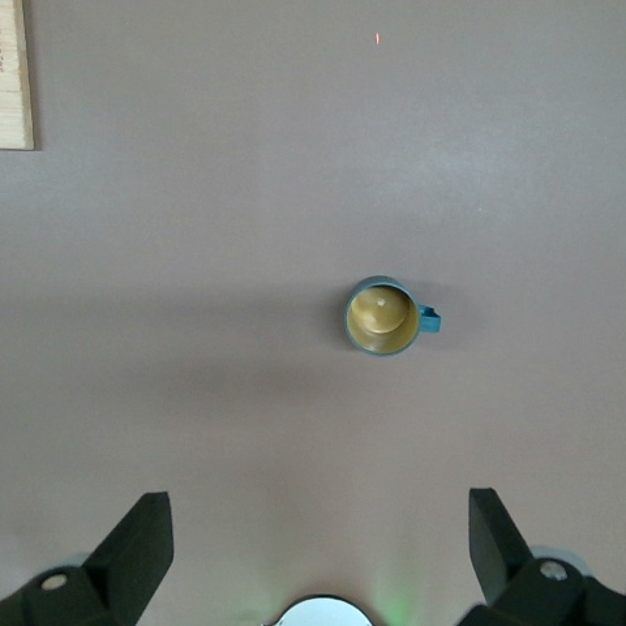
In the wrist camera image, the vertical offset of the handle at (x=431, y=320) from the gripper's pointing line is 0.5 cm up.
In the photo, the handle at (x=431, y=320) is found to the right of the gripper.
Only counting the approach direction, the handle at (x=431, y=320) is forward of the fingertip plane by 41.8 cm.
